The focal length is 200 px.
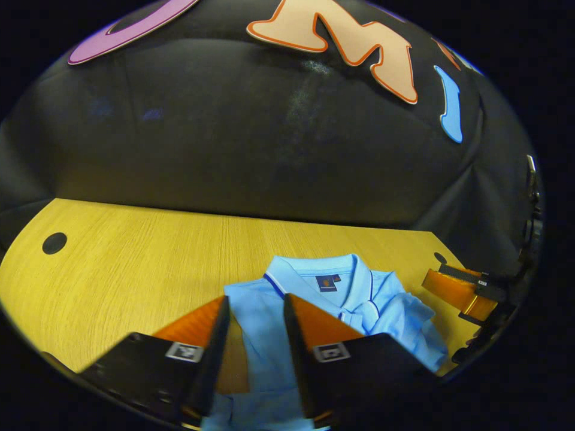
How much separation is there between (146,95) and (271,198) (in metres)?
0.254

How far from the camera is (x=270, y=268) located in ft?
0.738

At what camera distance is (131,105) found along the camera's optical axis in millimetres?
139

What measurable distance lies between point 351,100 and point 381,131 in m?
0.083

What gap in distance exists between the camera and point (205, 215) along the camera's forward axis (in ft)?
0.941

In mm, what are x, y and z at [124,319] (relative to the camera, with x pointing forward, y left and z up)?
(104, 149, -114)

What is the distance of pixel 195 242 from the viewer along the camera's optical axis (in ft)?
0.761

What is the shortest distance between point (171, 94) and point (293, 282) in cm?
29.7

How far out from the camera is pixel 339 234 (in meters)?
0.354

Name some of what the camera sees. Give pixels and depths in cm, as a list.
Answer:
- light blue polo shirt (385, 306): 20.7 cm
- yellow wooden table (134, 257): 17.2 cm

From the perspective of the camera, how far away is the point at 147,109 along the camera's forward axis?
0.154 metres

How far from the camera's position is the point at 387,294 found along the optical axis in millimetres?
226

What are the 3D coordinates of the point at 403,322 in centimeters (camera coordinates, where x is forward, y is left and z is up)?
(18.2, -16.4, -15.7)

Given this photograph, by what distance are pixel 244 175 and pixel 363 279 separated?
0.771ft

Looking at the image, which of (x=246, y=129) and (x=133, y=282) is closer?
(x=133, y=282)

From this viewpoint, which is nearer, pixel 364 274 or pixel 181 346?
pixel 181 346

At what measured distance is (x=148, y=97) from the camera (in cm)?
14.3

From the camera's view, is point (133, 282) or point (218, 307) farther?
point (133, 282)
